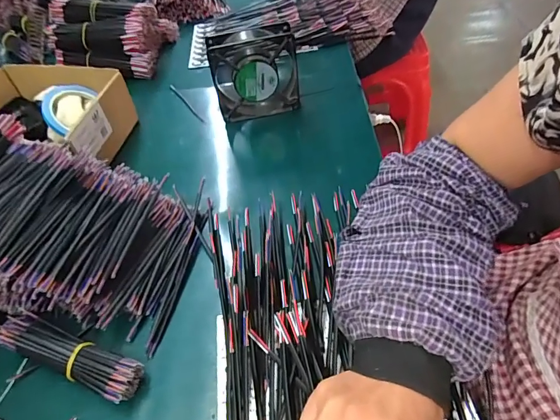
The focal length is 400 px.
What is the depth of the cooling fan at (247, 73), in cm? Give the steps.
Edges: (246, 28), (264, 118)
Real span ≈ 13.2 cm
Span in pixels = sqrt((264 - 246)^2 + (118 - 28)^2) = 92 px
Depth = focal length * real span / span in pixels = 400 * 13.2 / 92 = 57.4 cm
